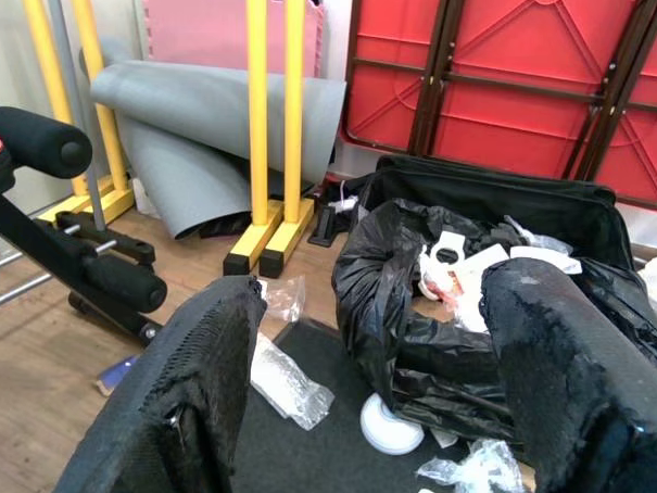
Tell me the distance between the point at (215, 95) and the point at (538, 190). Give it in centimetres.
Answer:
Approx. 75.5 centimetres
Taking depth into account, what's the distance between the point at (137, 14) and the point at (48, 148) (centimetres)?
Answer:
Approx. 111.4 centimetres
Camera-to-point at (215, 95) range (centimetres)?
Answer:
Approx. 105.1 centimetres
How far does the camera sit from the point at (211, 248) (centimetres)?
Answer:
Approx. 116.0 centimetres
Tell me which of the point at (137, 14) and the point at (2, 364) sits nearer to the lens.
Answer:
The point at (2, 364)
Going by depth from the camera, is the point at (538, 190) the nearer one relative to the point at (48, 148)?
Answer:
No
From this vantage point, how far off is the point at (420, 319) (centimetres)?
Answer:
Approx. 69.5 centimetres
